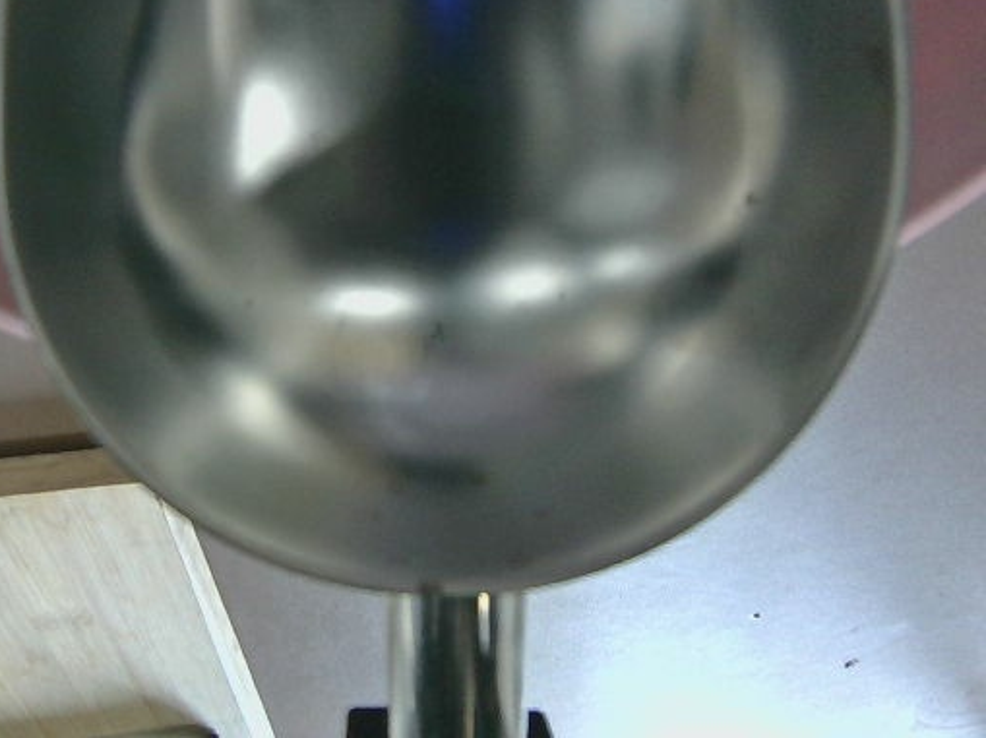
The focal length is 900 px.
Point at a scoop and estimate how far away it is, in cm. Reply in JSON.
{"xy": [450, 152], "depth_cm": 11.2}
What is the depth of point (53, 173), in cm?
10.9
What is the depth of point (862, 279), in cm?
12.5
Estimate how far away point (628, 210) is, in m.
0.116
